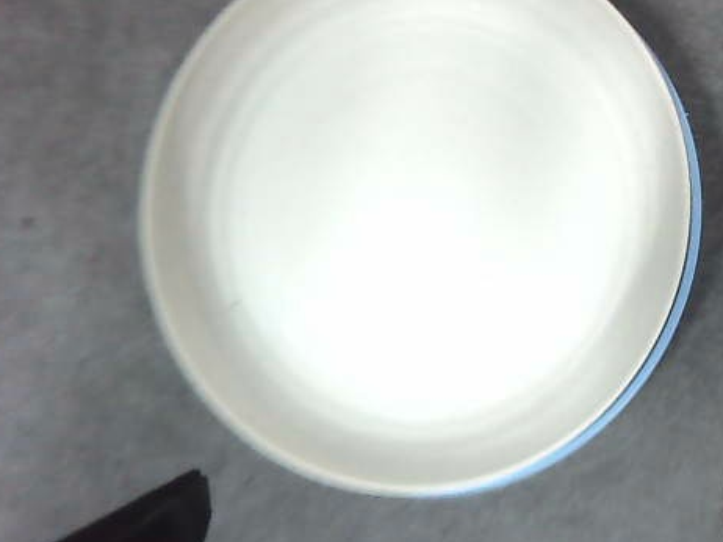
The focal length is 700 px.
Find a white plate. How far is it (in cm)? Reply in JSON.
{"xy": [417, 207], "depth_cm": 28.2}
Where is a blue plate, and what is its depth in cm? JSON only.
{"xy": [689, 184], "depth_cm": 23.9}
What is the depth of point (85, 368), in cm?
32.8
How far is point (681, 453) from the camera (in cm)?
25.9
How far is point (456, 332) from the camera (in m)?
0.28
